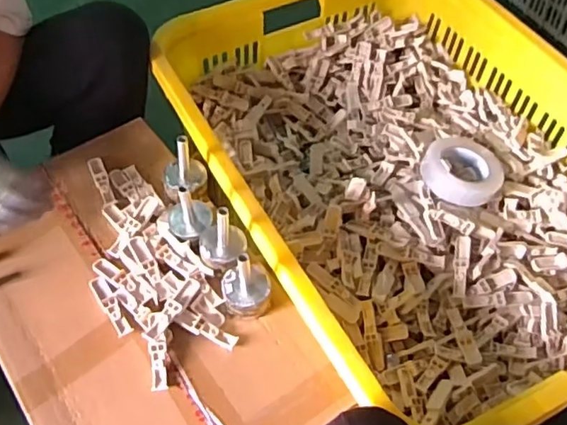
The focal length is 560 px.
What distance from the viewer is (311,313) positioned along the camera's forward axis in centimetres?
67.0

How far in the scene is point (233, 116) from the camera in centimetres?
103.2

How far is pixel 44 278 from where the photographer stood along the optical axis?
74.5 cm

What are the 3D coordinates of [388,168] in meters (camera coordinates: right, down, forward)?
(0.170, -0.068, 0.955)

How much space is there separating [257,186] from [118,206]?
0.225 metres

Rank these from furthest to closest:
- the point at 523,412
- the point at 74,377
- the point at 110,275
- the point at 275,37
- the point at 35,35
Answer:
the point at 275,37, the point at 35,35, the point at 110,275, the point at 74,377, the point at 523,412

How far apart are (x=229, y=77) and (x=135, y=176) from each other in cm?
31.1

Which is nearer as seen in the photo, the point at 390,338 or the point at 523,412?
the point at 523,412

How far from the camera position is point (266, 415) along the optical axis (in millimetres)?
645

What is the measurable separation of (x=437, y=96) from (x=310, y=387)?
0.667 metres

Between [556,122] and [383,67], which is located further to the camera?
[383,67]

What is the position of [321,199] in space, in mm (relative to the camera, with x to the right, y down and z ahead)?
(58, -18, 916)

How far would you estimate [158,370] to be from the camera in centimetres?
67.0

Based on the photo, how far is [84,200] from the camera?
831 millimetres

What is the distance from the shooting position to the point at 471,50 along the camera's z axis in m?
1.114

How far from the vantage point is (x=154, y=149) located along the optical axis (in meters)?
0.895

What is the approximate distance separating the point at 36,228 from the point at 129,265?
6.29 inches

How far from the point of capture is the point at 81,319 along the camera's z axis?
0.710 meters

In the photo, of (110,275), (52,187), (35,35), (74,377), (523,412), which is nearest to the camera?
(523,412)

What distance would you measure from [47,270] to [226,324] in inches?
10.31

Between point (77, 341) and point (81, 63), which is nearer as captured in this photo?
point (77, 341)

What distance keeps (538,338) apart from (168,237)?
1.737 ft

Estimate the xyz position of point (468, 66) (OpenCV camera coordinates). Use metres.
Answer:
(0.343, -0.266, 1.125)
